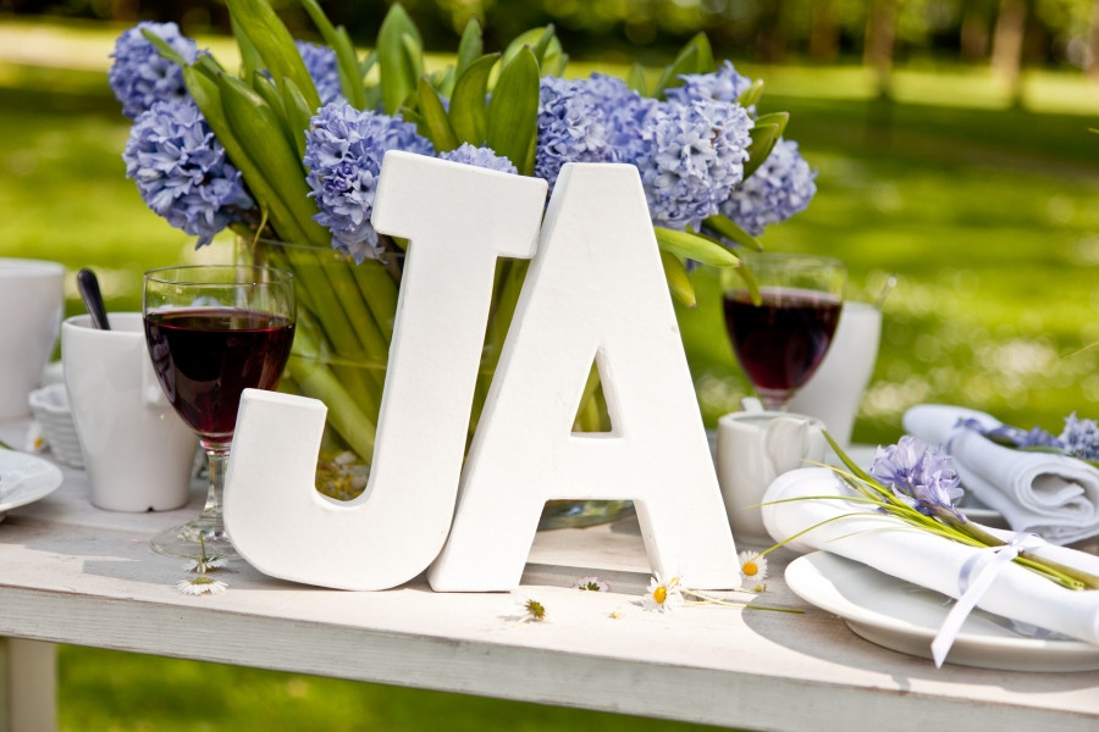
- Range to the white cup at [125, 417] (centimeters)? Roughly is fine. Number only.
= 99
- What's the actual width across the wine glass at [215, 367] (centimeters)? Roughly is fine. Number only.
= 6
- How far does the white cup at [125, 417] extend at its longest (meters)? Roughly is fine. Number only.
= 0.11
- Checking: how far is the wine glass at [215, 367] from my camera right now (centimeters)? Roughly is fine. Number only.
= 90
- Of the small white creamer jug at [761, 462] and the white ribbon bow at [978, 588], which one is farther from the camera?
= small white creamer jug
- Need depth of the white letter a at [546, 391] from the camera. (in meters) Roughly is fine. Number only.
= 0.90
